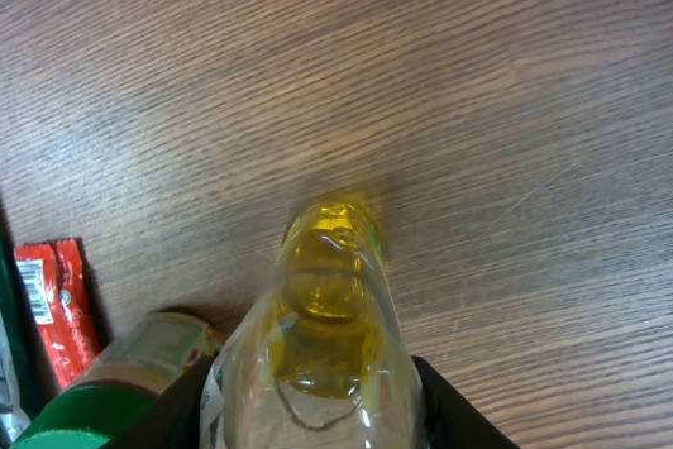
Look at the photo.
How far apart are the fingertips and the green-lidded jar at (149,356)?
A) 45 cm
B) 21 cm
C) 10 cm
C) 10 cm
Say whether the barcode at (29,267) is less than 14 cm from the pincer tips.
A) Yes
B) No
B) No
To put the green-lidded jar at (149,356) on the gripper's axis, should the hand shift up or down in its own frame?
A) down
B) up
A) down
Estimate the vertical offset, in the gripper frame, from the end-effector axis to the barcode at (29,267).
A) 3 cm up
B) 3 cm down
B) 3 cm down
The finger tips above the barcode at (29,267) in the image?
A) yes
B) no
B) no
